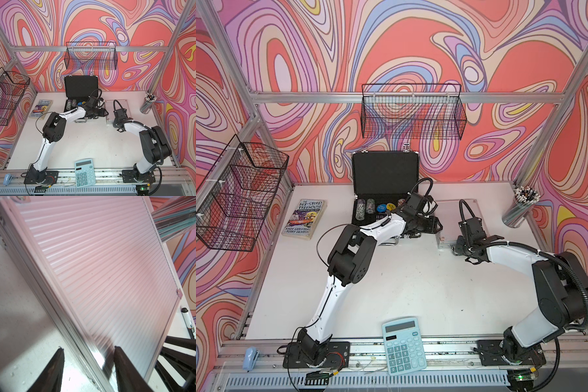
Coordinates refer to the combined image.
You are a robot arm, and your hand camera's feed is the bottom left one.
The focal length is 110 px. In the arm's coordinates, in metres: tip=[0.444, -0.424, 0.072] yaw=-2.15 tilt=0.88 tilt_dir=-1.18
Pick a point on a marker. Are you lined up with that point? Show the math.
Marker: pixel (188, 323)
Going straight down, the gripper lands at: (87, 354)
Gap right in the image ≈ 0.412 m
Gap up in the image ≈ 0.015 m
Image right, in the arm's axes = (cos(yaw), sin(yaw)) = (cos(-2.15), sin(-2.15)) = (-0.547, -0.837)
Image up, in the arm's axes = (-sin(yaw), cos(yaw)) = (0.837, -0.547)
Move = gap right × image right + gap up × image up = 0.412 × (-0.547, -0.837) + 0.015 × (0.837, -0.547) = (-0.213, -0.353) m
Goal = tip + move = (0.444, -0.424) + (-0.213, -0.353) = (0.231, -0.777) m
Distance to move = √((-0.213)² + (-0.353)²) = 0.412 m
Lined up (within 0.02 m)? 0.412 ≥ 0.02, so no
